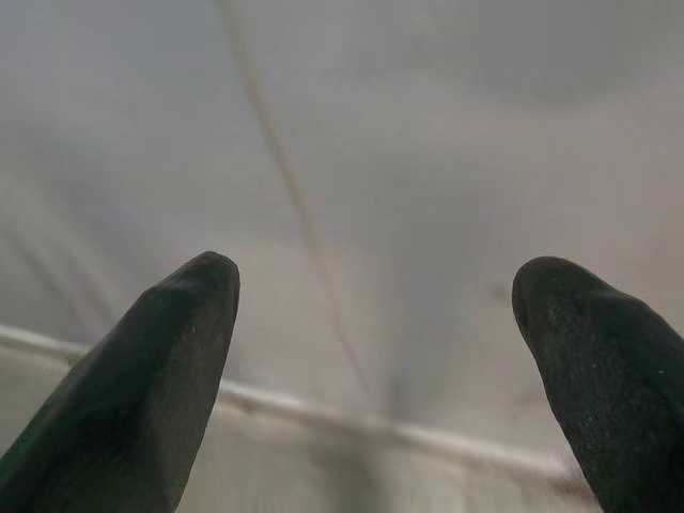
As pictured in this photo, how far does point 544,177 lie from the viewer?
0.668ft

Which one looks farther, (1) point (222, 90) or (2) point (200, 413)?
(1) point (222, 90)

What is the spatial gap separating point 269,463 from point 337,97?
70.9cm

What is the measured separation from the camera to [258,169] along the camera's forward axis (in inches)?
10.15

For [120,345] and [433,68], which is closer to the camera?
[120,345]

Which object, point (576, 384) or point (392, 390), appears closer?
point (576, 384)

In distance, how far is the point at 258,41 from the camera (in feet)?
0.613

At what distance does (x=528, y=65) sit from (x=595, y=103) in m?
0.032

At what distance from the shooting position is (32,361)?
88.6cm

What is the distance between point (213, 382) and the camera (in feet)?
0.272

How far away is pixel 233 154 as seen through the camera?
25.3 centimetres

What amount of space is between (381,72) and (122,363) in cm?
16.0

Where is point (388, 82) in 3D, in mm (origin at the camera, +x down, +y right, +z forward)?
(-74, 21, 185)

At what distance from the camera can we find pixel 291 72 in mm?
195

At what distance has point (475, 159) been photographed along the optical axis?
0.207 meters

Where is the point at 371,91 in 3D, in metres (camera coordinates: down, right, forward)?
(-0.072, 0.015, 0.191)

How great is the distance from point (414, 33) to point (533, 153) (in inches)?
3.03

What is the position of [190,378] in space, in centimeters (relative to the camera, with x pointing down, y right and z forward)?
(2.0, -2.4, 7.0)

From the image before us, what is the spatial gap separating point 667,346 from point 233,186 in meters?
0.249

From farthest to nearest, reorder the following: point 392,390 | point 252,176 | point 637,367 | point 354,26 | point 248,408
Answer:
point 248,408
point 392,390
point 252,176
point 354,26
point 637,367

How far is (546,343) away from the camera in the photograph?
0.086m

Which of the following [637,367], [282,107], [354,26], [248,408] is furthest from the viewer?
[248,408]

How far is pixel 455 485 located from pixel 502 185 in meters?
0.618
